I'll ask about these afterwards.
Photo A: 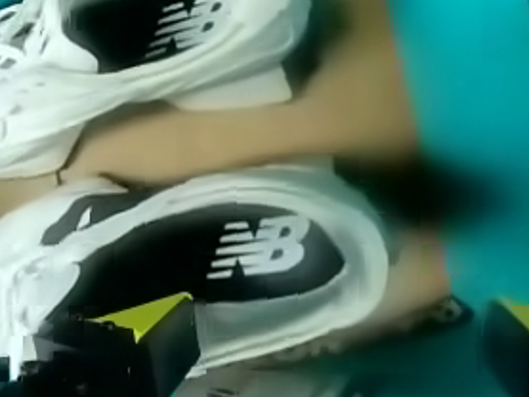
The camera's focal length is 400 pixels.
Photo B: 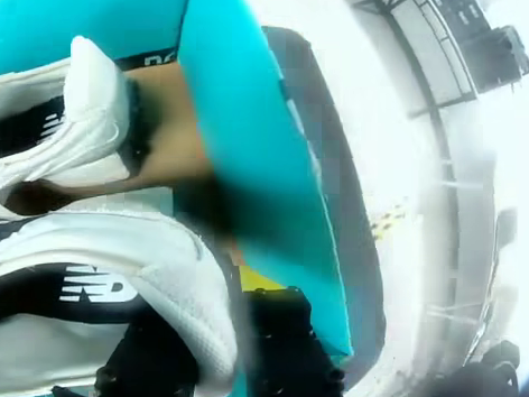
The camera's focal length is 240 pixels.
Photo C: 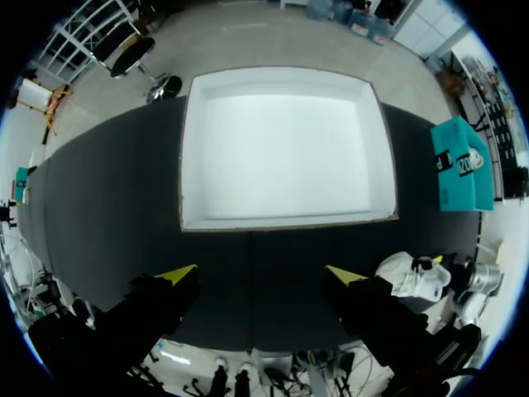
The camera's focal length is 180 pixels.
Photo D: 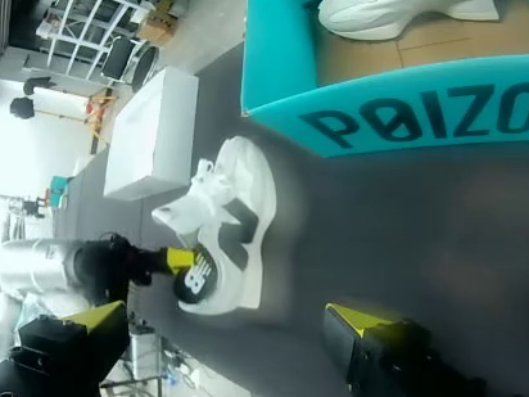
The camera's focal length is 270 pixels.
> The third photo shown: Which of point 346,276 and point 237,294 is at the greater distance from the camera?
Point 237,294
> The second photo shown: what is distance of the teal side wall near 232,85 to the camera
Approx. 13 cm
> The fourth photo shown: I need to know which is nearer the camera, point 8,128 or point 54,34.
Point 54,34
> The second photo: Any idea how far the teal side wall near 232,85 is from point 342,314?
Approx. 15 cm
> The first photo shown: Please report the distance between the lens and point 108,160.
Approx. 26 cm
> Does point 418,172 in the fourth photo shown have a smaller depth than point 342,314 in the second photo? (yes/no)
No
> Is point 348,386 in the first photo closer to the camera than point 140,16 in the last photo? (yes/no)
Yes
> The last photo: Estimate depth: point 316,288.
Approx. 36 cm
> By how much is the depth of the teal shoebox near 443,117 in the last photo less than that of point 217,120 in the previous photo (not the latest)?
15 cm
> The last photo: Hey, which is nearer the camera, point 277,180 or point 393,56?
Point 393,56
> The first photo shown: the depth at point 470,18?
Approx. 14 cm
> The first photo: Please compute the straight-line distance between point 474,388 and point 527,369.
Approx. 9 cm
